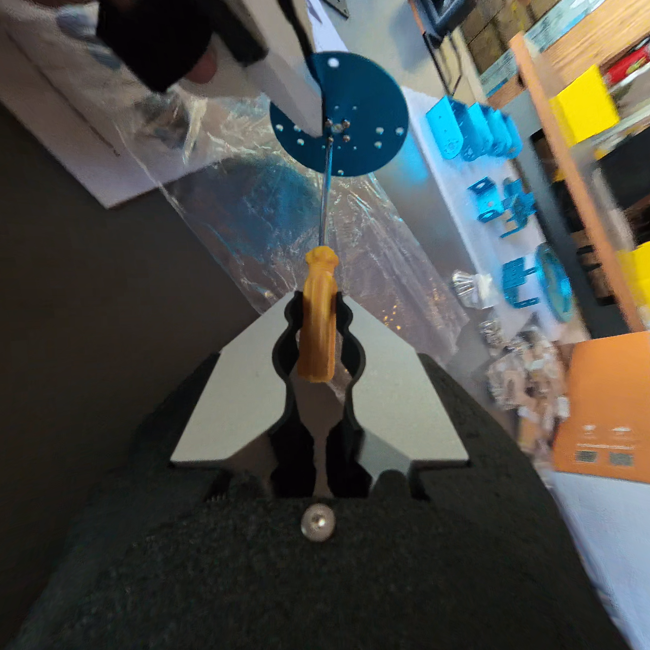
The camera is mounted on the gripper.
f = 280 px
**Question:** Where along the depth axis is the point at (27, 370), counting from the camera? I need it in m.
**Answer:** 0.101 meters.

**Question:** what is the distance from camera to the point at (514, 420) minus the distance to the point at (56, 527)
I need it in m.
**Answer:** 0.196 meters.

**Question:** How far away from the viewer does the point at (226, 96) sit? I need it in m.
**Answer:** 0.136 meters.

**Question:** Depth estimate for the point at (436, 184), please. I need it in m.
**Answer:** 0.321 meters.

